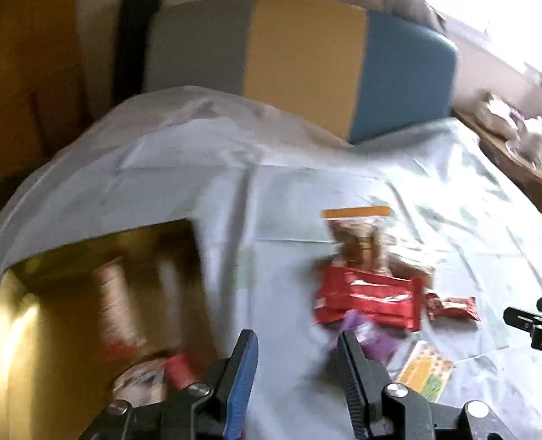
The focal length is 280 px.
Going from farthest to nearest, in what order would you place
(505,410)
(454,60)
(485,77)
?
(485,77), (454,60), (505,410)

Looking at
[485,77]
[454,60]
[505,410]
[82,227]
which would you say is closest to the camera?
[505,410]

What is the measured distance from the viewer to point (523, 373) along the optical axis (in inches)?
7.57

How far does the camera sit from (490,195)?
1.906 ft

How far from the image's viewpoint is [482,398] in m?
0.18

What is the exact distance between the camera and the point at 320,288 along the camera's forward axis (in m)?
0.27

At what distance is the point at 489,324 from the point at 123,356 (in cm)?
41.2

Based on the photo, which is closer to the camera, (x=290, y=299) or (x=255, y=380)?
(x=255, y=380)

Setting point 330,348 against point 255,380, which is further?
point 330,348

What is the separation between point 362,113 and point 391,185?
0.54 metres

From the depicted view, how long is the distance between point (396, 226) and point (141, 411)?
0.39 meters

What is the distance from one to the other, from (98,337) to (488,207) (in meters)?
0.68

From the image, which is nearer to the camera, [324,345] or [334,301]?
[324,345]

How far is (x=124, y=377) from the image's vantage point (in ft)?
0.56

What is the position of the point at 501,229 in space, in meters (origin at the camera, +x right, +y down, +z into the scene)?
(0.441, -0.002, 0.401)

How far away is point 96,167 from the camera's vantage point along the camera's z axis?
44.6 cm

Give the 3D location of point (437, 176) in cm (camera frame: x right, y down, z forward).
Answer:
(48.4, -14.6, 70.8)

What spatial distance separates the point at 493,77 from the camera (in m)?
0.94

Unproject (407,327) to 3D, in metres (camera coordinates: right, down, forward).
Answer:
(0.137, 0.106, 0.240)

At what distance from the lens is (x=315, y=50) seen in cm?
78.2

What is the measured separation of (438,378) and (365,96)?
2.907 feet

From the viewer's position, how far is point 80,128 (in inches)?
43.74

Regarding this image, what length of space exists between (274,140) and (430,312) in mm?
647
